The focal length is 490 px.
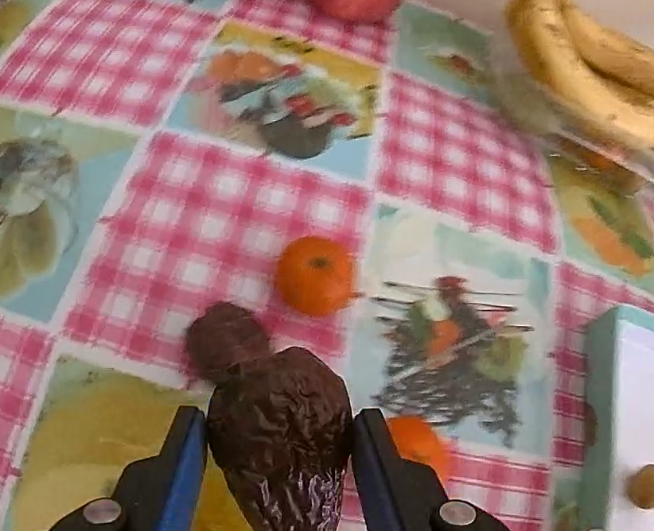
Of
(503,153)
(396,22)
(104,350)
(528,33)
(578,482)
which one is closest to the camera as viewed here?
(104,350)

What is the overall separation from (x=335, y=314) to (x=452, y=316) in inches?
2.52

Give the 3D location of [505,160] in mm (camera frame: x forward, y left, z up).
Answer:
(313, -122, 71)

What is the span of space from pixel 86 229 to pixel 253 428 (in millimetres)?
156

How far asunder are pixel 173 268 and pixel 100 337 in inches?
1.86

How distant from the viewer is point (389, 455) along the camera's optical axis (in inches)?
3.62

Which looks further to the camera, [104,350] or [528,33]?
[528,33]

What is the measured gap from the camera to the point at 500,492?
20.9 centimetres

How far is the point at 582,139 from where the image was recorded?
308 millimetres

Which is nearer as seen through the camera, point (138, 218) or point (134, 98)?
point (138, 218)

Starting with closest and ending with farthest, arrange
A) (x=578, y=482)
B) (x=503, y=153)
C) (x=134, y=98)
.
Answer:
(x=578, y=482)
(x=134, y=98)
(x=503, y=153)

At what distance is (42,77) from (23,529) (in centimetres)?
25.3

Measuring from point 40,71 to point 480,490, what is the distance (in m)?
0.34

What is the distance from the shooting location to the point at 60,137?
23.4 cm

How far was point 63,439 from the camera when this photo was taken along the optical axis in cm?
16.9

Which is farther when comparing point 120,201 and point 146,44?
point 146,44

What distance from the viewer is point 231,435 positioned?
0.11m

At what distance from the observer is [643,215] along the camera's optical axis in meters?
0.34

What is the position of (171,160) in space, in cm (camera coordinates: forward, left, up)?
(24.5, 8.1, 5.7)

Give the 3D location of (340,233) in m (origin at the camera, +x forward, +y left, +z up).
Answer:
(0.251, -0.007, 0.016)

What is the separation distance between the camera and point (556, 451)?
0.23m

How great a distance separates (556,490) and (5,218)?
31.5 centimetres

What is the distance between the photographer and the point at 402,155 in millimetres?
287
